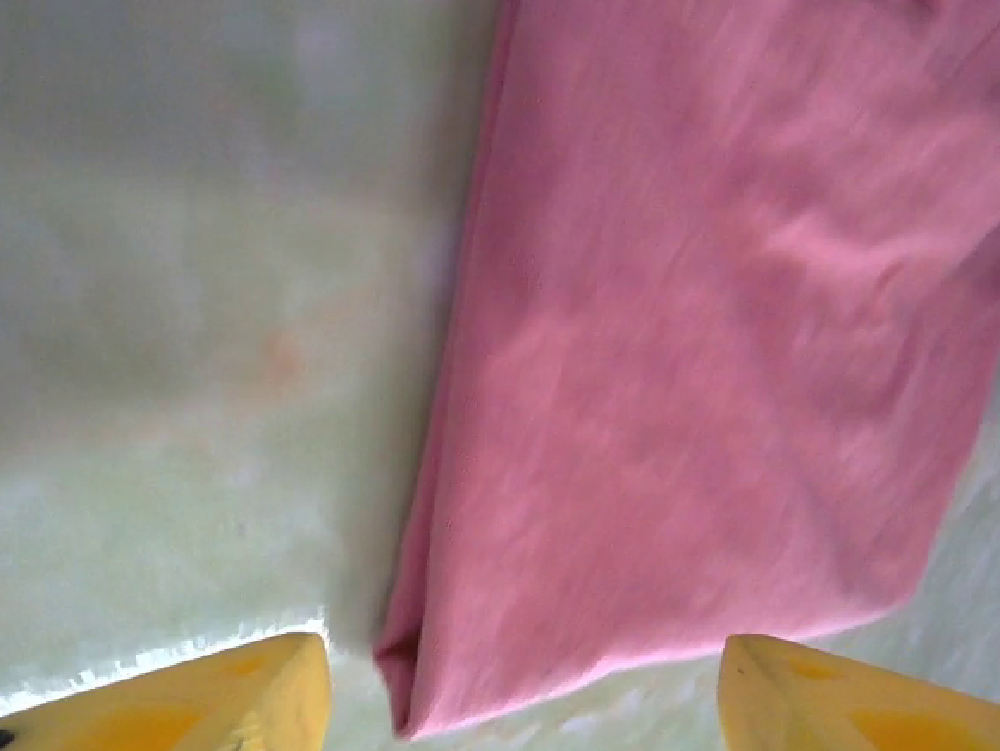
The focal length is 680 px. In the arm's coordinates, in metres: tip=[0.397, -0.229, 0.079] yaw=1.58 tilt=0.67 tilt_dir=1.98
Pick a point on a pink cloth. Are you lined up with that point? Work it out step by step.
Pink cloth: at (758, 214)
Spot straight below the gripper: (351, 489)
Gap right in the picture ~ 0.116 m
Gap up in the picture ~ 0.059 m
Picture right, in the arm's axes = (cos(yaw), sin(yaw)) = (cos(1.58), sin(1.58)) = (-0.009, 1.000)
Picture up, in the arm's axes = (-sin(yaw), cos(yaw)) = (-1.000, -0.009)
Move = gap right * picture right + gap up * picture up = 0.116 * (-0.009, 1.000) + 0.059 * (-1.000, -0.009) = (-0.060, 0.115) m
Target = tip + move = (0.397, -0.229) + (-0.060, 0.115) = (0.337, -0.114) m
Length of the move = sqrt((-0.060)**2 + 0.115**2) = 0.130 m
Lined up (within 0.02 m)? 0.130 >= 0.02, so no
